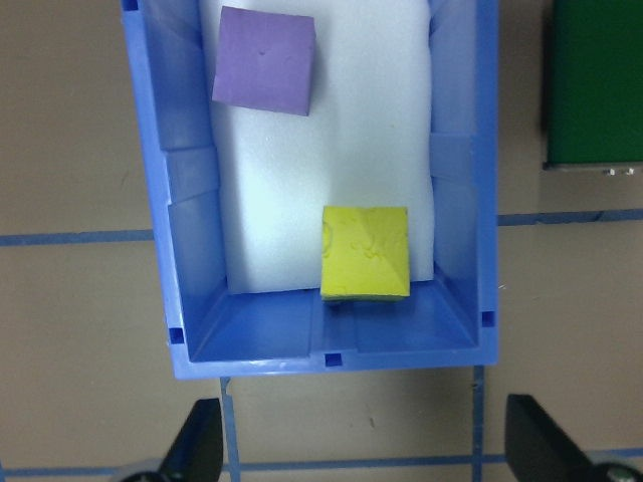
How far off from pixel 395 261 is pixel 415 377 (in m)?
0.175

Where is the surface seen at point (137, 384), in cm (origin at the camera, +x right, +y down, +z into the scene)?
(-18.2, 13.8, 44.9)

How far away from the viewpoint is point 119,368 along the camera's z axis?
44.6cm

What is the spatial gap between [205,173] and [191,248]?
62mm

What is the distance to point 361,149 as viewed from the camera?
0.366 m

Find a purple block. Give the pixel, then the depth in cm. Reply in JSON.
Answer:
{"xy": [263, 60], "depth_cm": 29.7}

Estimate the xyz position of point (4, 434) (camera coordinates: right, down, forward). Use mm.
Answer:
(-322, 194, 464)

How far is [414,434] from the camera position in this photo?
1.488 ft

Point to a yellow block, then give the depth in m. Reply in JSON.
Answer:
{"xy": [364, 252], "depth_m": 0.315}

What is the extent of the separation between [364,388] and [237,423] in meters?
0.129

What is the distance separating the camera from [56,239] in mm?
421

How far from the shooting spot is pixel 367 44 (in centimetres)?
35.2

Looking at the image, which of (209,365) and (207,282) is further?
(207,282)

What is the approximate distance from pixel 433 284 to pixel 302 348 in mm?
135

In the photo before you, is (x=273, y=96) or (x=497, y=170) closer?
(x=273, y=96)

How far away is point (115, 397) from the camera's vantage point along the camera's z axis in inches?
17.81

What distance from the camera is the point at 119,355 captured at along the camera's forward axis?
17.45 inches

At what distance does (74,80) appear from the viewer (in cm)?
39.3

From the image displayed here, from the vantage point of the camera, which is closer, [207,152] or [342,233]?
[342,233]
